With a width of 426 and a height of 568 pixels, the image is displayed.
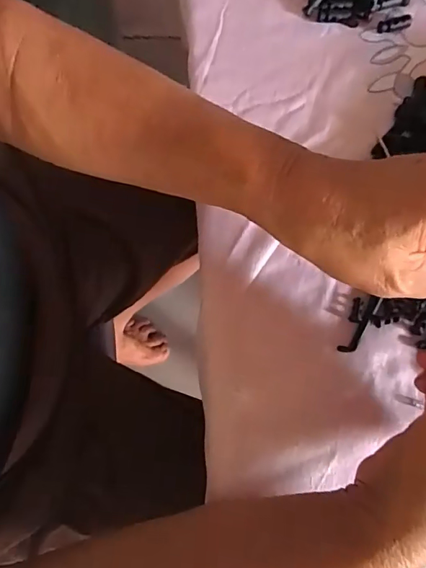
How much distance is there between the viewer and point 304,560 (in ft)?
0.71

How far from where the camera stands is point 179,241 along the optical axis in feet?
1.59

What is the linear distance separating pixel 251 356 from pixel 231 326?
0.083 feet

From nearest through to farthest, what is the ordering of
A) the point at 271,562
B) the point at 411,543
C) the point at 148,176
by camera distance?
the point at 411,543 → the point at 271,562 → the point at 148,176

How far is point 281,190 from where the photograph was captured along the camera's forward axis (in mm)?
225

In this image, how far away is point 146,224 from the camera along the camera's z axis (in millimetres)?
473

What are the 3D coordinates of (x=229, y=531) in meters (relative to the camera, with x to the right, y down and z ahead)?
(0.009, 0.143, 0.245)

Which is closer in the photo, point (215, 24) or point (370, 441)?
point (370, 441)

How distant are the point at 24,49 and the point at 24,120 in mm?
38

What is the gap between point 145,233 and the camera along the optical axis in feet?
1.56

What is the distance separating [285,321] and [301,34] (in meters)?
0.23

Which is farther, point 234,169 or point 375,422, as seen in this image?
point 375,422

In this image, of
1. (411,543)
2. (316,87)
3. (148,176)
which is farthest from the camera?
(316,87)

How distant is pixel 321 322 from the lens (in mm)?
305

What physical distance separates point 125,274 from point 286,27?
272 millimetres

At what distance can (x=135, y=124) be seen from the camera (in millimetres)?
255

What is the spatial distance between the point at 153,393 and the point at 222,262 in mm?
203

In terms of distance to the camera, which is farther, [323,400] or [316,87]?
[316,87]

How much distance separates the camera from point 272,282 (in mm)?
313

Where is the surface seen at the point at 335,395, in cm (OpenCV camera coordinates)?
(8.0, 7.5, 29.1)

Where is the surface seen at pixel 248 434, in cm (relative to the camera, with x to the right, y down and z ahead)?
(2.2, 9.7, 27.9)

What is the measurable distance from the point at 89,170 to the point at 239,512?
23.7 cm

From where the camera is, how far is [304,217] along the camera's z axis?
0.22 metres
